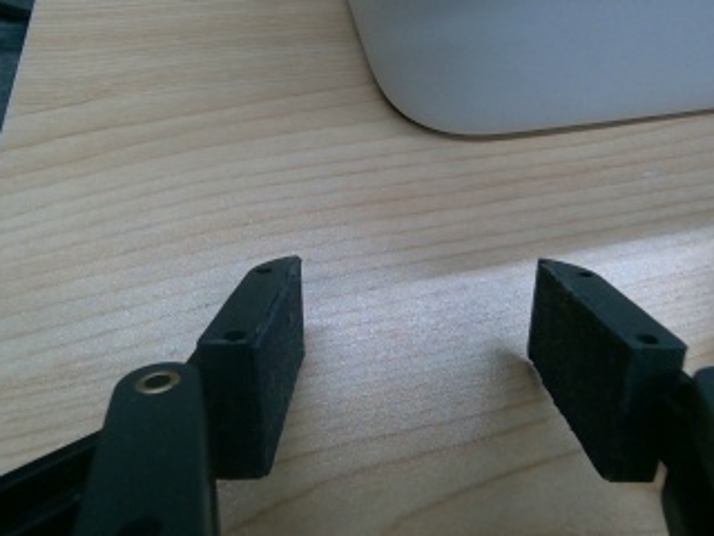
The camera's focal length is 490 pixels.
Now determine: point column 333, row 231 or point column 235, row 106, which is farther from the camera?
point column 235, row 106
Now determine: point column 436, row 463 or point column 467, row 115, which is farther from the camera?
point column 467, row 115
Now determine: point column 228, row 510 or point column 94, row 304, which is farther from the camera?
point column 94, row 304
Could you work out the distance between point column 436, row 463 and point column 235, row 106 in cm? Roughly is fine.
12 cm
